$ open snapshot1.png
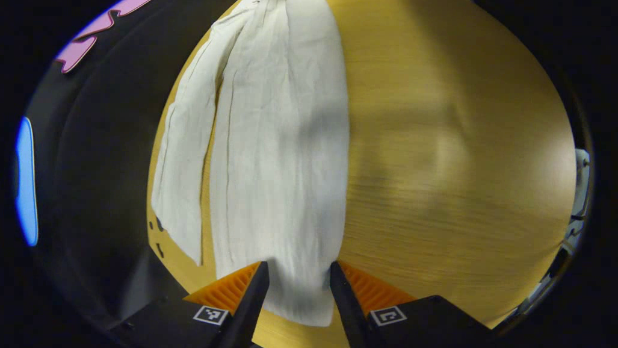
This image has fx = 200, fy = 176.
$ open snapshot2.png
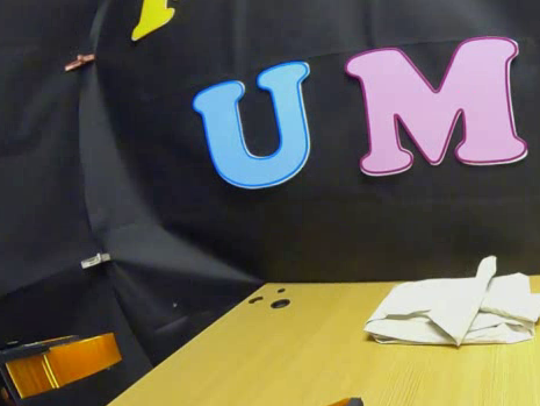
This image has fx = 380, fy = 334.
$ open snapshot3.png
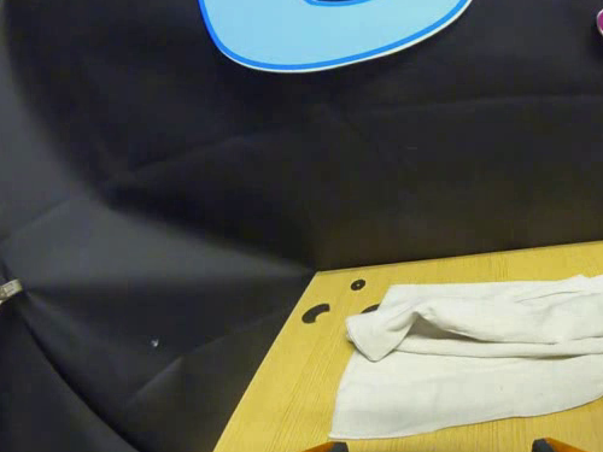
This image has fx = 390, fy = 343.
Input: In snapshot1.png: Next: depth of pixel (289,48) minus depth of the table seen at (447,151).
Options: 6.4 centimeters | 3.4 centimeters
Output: 6.4 centimeters
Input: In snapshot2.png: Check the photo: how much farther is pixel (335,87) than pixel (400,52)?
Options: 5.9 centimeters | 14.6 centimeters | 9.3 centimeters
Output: 9.3 centimeters
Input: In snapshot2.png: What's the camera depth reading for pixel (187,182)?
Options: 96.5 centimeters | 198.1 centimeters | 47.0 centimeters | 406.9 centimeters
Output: 96.5 centimeters
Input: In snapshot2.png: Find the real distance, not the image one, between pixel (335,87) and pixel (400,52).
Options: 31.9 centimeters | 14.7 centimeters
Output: 14.7 centimeters
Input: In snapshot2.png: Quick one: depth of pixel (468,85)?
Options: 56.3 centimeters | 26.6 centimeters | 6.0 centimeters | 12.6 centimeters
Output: 56.3 centimeters
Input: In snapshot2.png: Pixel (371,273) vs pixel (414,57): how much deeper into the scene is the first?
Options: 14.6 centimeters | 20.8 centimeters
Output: 20.8 centimeters
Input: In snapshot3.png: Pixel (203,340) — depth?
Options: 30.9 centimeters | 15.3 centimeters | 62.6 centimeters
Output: 62.6 centimeters
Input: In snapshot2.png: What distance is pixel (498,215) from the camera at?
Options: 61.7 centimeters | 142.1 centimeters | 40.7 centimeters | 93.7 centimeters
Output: 61.7 centimeters
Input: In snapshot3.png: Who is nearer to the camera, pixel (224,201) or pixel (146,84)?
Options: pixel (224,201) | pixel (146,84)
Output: pixel (146,84)
